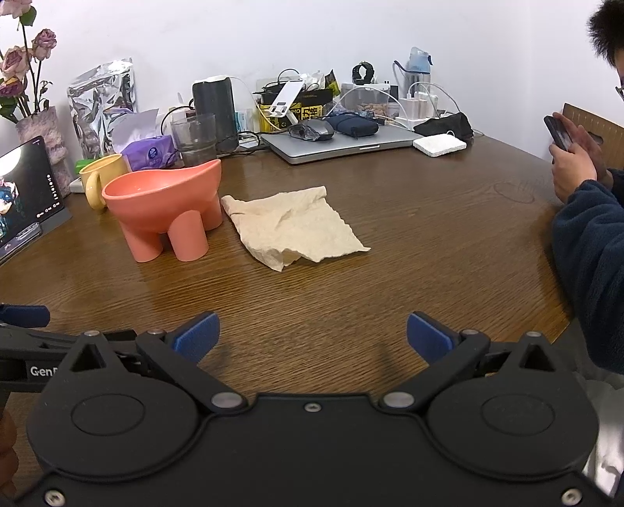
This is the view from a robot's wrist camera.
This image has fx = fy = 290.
Q1. Give me the depth of the spot at (x=472, y=211). I need it in mm.
A1. 342

Q2. Check: the spot at (x=539, y=303) nearer than 480 mm to camera? (Y/N)
A2. Y.

Q3. As seen in the photo, which lies farther from the camera: the spot at (x=335, y=91) or the spot at (x=301, y=143)?
A3. spot at (x=335, y=91)

